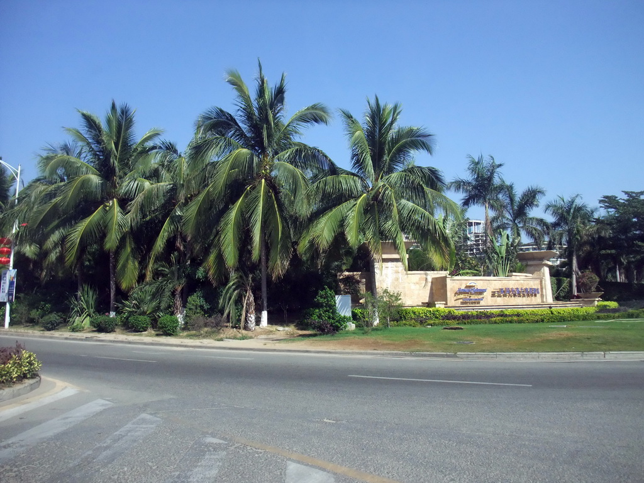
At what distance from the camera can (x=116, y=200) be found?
24.5 meters

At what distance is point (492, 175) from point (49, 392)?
32642 millimetres

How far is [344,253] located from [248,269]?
462 centimetres

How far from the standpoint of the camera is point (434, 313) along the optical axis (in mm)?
24125

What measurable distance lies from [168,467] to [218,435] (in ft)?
3.87

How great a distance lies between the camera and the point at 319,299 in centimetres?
2112

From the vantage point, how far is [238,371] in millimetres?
12273

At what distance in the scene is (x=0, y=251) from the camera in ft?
73.0

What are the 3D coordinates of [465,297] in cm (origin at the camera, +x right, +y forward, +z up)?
(769, 2786, -303)

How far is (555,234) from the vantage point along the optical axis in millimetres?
41719

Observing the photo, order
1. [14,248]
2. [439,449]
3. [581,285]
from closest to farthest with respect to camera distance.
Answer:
[439,449]
[14,248]
[581,285]

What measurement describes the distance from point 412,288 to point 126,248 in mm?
14800

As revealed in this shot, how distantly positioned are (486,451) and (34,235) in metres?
26.0

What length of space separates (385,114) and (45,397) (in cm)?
1701

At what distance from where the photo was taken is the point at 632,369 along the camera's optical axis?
1143 cm

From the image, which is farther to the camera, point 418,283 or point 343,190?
point 418,283

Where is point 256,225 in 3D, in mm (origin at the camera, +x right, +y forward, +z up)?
(-2603, 20719, 641)

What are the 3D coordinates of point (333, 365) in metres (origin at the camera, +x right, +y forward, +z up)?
(0.30, 13.18, -3.16)

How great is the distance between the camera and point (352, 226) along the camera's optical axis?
20.2 metres

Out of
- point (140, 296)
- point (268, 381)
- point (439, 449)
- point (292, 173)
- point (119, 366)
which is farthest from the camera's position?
point (140, 296)

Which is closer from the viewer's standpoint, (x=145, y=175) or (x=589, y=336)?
(x=589, y=336)

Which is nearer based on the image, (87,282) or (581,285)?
(87,282)

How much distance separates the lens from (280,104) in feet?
73.6
